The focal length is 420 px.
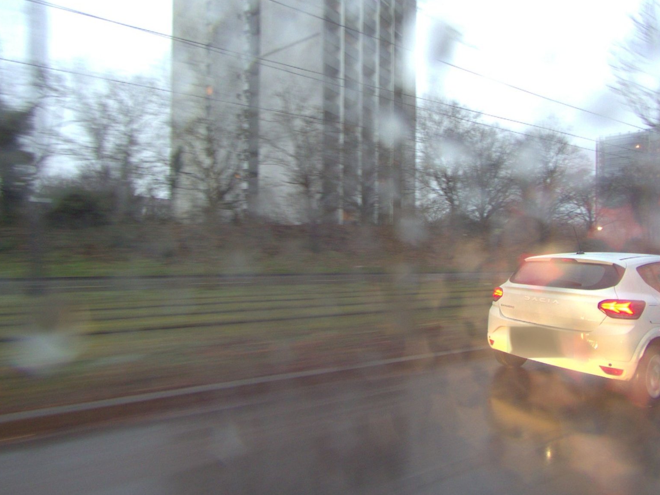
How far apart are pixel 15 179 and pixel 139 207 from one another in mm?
9373

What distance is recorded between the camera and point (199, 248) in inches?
1000

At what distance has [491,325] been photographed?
4.44 meters

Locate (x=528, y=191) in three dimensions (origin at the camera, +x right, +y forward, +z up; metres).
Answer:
(19.30, 41.60, 5.21)

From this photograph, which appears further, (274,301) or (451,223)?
(451,223)

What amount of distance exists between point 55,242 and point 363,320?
20.7 meters

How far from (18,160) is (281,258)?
1614cm

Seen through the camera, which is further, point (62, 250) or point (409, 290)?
point (62, 250)

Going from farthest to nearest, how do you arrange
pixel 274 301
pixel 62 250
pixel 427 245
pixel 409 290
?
pixel 427 245
pixel 62 250
pixel 409 290
pixel 274 301

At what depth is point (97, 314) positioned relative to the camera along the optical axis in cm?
823

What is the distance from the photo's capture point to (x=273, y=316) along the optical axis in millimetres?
8184

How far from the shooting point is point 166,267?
22292mm

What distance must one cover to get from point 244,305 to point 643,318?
7.48 meters

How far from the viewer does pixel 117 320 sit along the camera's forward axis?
7.53 m

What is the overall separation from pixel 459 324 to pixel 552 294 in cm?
105

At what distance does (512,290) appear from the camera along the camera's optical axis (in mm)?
4291

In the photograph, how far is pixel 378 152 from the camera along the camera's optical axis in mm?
6763

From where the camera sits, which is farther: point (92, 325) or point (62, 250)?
point (62, 250)

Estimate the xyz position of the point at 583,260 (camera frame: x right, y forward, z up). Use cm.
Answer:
(249, 421, -13)

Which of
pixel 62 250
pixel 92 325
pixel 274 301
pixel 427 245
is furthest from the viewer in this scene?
pixel 427 245

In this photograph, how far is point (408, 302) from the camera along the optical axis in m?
10.6

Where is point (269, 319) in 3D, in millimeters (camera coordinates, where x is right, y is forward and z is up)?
(-1153, 8043, -1315)

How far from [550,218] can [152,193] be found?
25.7m
